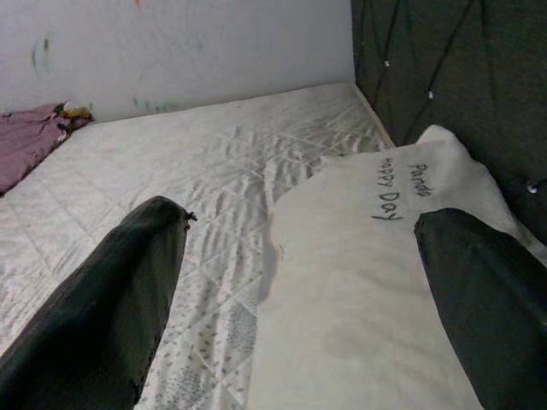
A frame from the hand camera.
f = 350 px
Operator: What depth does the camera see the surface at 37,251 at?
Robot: 29.4 in, roughly.
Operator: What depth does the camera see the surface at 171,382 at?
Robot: 17.9 in, roughly.
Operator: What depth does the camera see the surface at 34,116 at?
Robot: 52.8 in, roughly.
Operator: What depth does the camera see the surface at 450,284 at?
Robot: 3.4 in, roughly.
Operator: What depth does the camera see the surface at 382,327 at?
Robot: 11.0 in, roughly.
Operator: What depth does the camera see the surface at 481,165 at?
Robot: 16.9 in, roughly.
